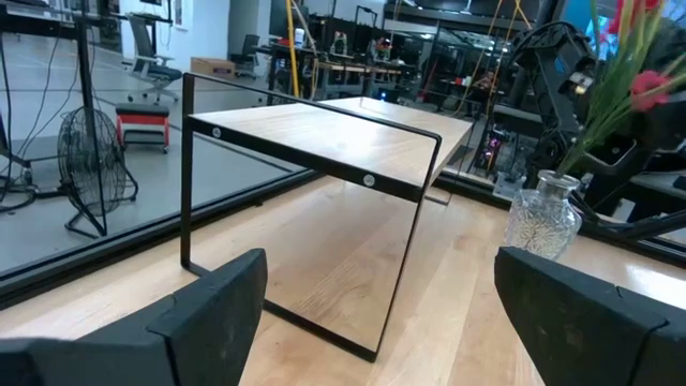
**Question:** In gripper-forward terms, how far away is the vase from the tips?
**Answer:** 9.9in.

**Question:** What side-to-side motion aligns the claw with the vase?
**Answer:** 8.2in right, more or less.

